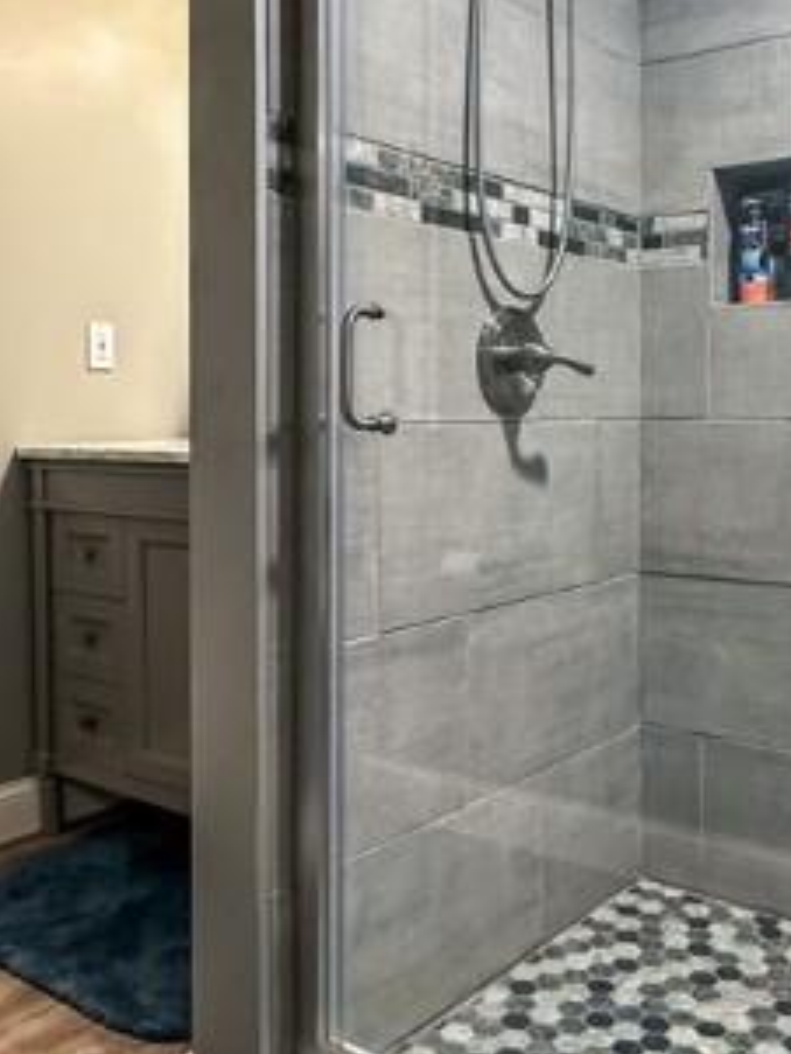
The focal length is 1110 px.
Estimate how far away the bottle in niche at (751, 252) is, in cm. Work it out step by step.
Edges: (750, 198), (754, 306)
Physical size ≈ 21.0 cm
Apparent size = √((754 - 750)² + (306 - 198)²) = 108 px
Depth = focal length × physical size / apparent size = 1110 × 21.0 / 108 = 215.8 cm
